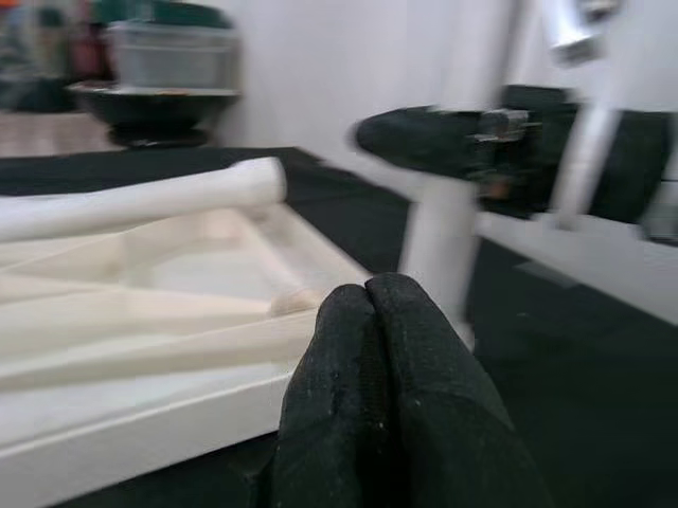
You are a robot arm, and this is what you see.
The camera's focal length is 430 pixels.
> How much further from the camera does the spot at 37,268 appear to be than the spot at 518,118 (inches)?
4.0 inches.
> Depth order question: does the spot at 321,256 come after the spot at 397,417 going away from the camera? Yes or no?
Yes.
> How much distance separates the camera from the spot at 268,252 (inches)?
14.3 inches.
> Which has the larger distance to the camera, the spot at 213,74 or the spot at 336,347?
The spot at 213,74.
> Tell me how far it is between the spot at 518,118 and the spot at 397,417. (in inches)
6.6 inches.
